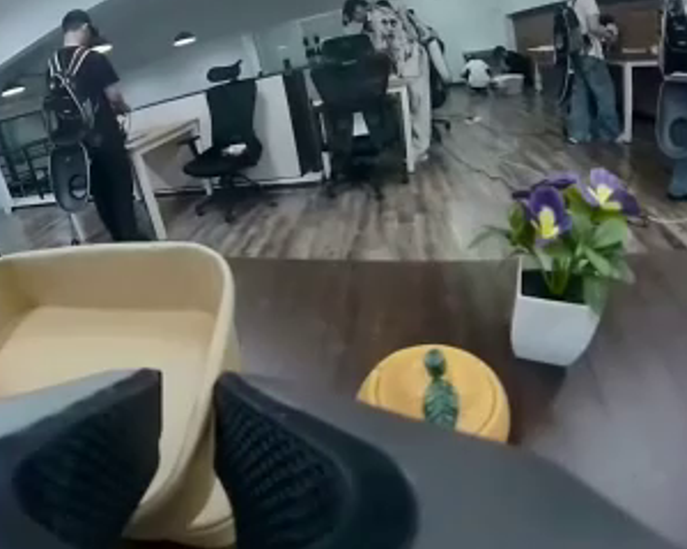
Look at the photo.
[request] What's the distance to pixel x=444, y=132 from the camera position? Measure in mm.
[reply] 3975 mm
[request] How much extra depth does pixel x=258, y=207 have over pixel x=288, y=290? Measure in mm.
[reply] 2212 mm
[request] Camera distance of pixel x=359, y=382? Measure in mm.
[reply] 314 mm
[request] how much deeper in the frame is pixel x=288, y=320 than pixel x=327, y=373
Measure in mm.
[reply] 64 mm
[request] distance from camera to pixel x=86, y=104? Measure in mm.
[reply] 1394 mm
